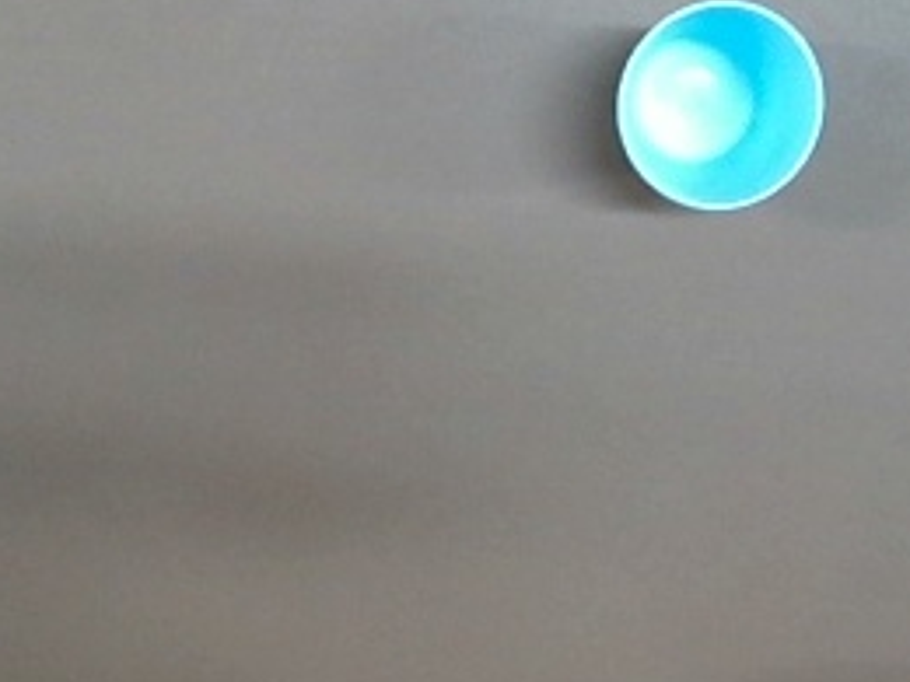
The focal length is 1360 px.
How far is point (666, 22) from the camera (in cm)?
52.7
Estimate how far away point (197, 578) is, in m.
0.653
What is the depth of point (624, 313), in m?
0.609
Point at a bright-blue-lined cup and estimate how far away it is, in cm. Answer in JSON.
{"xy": [719, 99], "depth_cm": 57.6}
